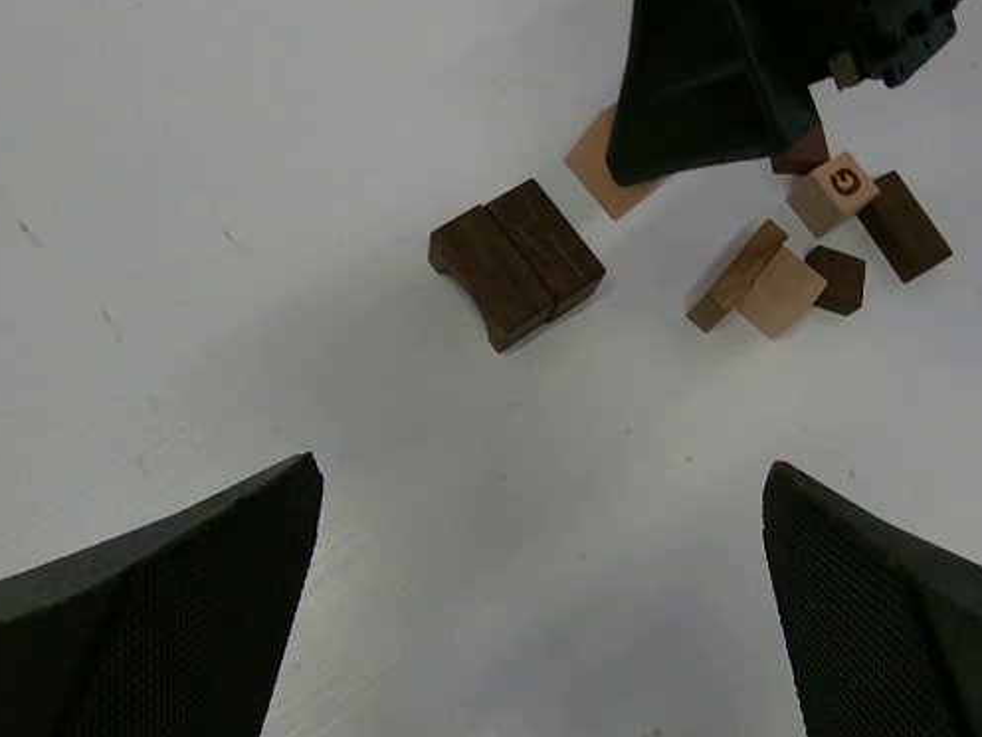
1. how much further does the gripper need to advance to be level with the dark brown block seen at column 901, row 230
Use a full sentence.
The axial distance from the jaws to the dark brown block seen at column 901, row 230 is 10.3 in.
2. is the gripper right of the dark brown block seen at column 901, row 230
No.
